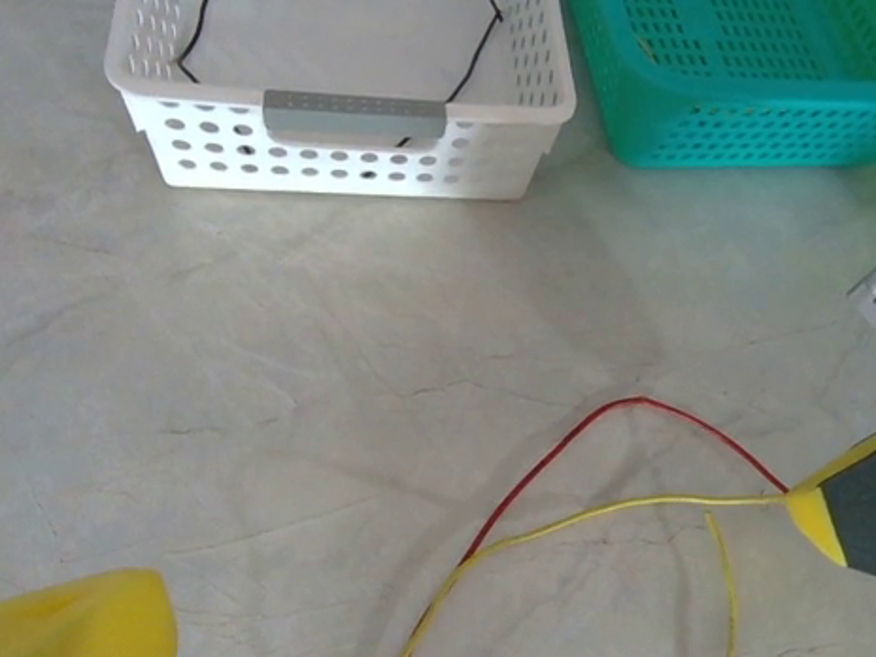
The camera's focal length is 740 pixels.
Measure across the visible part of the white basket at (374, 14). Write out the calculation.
Real size ≈ 20.9 cm
Edge pixels: (110, 34), (563, 34)
Apparent size = 563 - 110 = 453 px
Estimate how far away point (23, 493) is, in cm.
30.4
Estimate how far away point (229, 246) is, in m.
0.375
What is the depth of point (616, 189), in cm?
44.9
